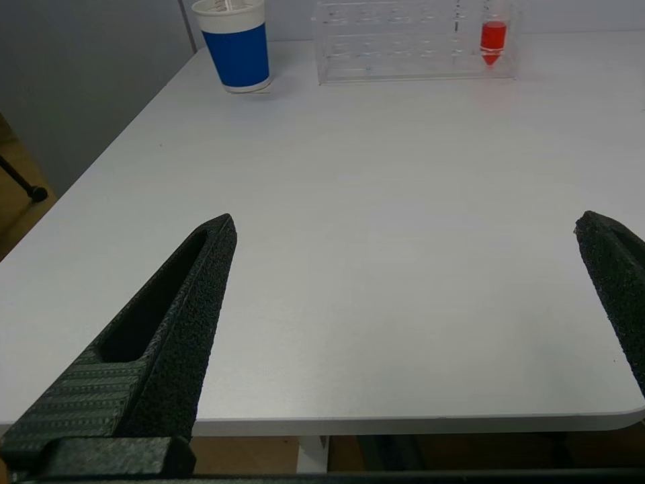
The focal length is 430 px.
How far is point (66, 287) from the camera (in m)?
0.29
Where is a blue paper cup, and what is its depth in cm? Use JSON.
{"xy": [236, 46], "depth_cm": 48.0}
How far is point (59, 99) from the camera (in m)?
0.81
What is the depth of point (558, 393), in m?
0.22
